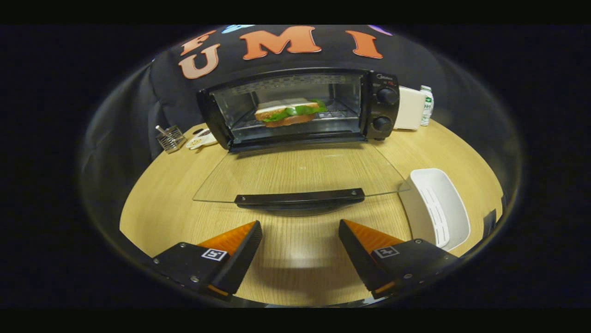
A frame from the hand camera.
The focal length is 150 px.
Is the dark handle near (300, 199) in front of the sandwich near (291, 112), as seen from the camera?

Yep

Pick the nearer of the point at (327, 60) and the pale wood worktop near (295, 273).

pale wood worktop near (295, 273)

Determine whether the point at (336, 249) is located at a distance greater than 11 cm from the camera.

Yep

